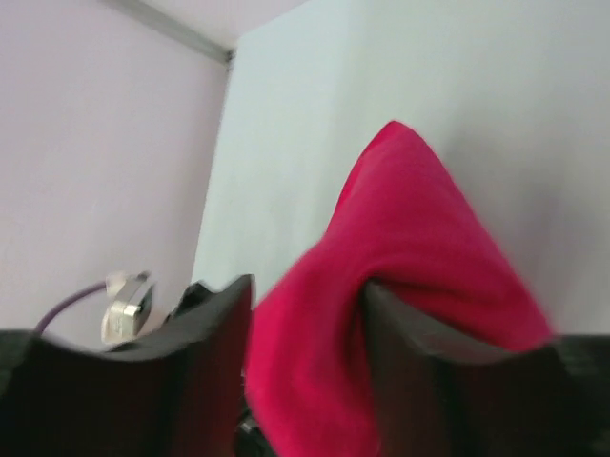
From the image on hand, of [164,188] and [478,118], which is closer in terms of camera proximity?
[478,118]

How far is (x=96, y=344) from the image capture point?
2.370 feet

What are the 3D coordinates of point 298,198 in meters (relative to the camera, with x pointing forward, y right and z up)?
(0.600, -0.014, 0.045)

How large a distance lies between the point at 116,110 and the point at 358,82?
516mm

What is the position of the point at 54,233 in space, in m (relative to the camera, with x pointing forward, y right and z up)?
(0.658, -0.491, -0.019)

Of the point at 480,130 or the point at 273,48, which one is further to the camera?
the point at 273,48

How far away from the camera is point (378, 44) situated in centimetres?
51.7

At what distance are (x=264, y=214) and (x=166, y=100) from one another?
38.2cm

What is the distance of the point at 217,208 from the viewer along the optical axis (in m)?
0.80

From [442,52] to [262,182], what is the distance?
385 millimetres

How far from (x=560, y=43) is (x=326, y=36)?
37.8 centimetres

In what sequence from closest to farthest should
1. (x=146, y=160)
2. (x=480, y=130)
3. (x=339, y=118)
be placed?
(x=480, y=130)
(x=339, y=118)
(x=146, y=160)

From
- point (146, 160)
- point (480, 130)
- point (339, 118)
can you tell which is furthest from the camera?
point (146, 160)

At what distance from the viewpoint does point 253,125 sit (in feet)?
2.42

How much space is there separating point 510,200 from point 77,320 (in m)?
0.80

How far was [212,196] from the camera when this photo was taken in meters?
0.82

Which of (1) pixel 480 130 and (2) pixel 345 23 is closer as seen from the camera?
(1) pixel 480 130

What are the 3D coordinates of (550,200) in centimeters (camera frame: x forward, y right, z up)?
(33.1, 23.9, 2.3)

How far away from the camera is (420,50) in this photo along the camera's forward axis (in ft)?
1.52

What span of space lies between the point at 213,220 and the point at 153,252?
159 millimetres

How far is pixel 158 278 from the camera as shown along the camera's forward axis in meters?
0.81

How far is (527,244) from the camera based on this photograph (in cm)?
34.0

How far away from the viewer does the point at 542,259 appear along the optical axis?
0.33 metres
